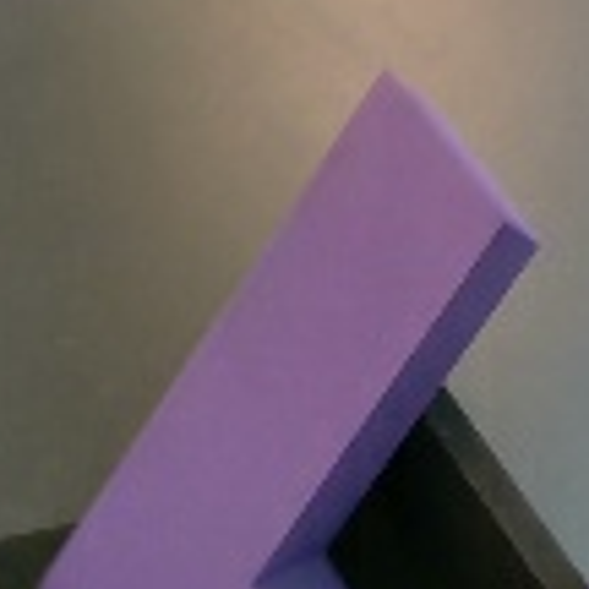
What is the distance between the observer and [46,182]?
24.6 centimetres

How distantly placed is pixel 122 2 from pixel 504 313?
0.140 m

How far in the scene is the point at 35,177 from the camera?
24.6 centimetres

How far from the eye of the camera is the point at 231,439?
0.154 meters

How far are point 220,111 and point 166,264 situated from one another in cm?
4.3

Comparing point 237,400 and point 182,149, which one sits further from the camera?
point 182,149

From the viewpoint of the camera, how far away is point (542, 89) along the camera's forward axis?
0.272 metres

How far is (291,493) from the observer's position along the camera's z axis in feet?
0.487

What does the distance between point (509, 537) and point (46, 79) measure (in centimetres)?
17.1

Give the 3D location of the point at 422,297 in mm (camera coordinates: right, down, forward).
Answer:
(21, 0, 140)

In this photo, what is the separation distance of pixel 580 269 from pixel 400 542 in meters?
0.099

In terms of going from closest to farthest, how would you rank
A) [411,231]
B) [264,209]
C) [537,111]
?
[411,231]
[264,209]
[537,111]

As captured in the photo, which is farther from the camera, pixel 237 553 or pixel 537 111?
pixel 537 111

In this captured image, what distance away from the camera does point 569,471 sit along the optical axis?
0.219m

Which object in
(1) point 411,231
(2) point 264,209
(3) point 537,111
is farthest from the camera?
(3) point 537,111

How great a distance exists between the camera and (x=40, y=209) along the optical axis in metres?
0.242

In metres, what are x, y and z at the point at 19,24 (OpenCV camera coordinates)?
(-0.082, -0.062, 0.267)

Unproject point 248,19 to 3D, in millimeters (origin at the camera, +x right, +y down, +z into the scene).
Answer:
(-14, -67, 275)

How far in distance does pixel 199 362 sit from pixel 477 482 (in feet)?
0.182

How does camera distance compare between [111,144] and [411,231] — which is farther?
[111,144]

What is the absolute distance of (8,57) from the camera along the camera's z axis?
262 millimetres

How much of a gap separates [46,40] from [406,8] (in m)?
0.114

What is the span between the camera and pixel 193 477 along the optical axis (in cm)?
15.7
